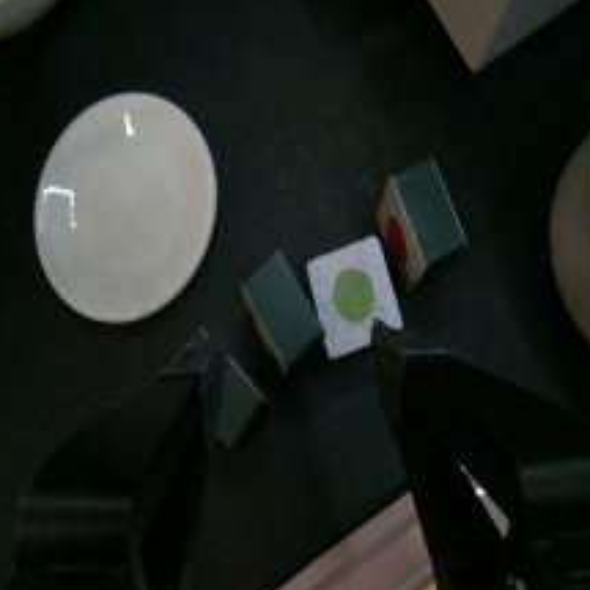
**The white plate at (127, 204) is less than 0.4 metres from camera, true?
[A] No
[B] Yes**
B

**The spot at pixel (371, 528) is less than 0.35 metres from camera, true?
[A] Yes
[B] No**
A

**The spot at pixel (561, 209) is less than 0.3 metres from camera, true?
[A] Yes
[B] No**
A

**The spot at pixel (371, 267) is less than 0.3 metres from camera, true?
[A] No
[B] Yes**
B

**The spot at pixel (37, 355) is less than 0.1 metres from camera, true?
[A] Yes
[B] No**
B

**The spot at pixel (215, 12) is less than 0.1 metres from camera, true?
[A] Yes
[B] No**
B

